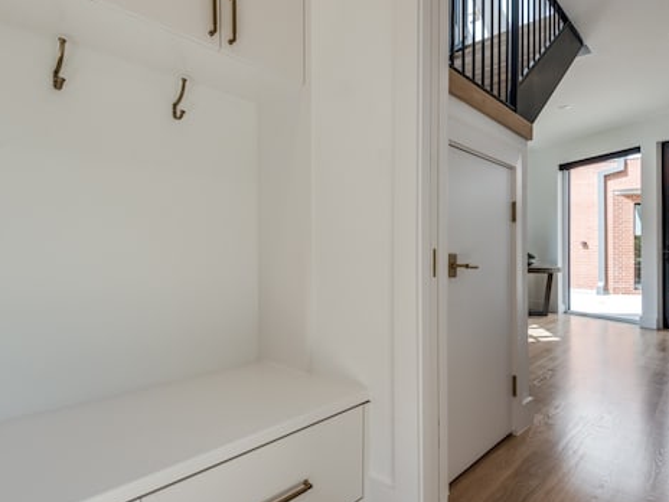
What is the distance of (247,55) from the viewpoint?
1471 millimetres

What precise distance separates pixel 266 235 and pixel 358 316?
1.89ft

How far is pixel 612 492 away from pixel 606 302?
555 centimetres

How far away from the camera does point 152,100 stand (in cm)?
154

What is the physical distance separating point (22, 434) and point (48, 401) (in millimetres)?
173

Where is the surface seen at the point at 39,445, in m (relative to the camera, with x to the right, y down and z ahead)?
(-0.77, 0.51, 1.09)

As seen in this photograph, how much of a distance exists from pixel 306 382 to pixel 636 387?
277cm

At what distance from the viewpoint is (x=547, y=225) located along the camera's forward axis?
6.81 meters

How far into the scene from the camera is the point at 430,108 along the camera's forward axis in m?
1.45

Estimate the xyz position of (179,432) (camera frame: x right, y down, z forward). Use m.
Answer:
(-0.43, 0.50, 1.19)

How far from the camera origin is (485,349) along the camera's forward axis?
2.08m

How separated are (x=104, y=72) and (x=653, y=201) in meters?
6.22

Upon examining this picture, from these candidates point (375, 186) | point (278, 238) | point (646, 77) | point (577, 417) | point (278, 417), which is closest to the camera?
point (278, 417)

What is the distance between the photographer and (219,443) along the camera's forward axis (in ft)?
3.66

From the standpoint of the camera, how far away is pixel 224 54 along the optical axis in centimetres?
141

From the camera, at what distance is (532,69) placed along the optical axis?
2792mm

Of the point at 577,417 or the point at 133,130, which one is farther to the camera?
the point at 577,417

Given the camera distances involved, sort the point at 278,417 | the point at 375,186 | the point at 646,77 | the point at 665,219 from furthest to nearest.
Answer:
the point at 665,219
the point at 646,77
the point at 375,186
the point at 278,417

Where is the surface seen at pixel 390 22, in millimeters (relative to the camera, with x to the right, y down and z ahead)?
(186, -781, 1487)

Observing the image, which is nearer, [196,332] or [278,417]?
[278,417]

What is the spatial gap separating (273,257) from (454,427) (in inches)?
41.5

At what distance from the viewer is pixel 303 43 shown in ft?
5.48
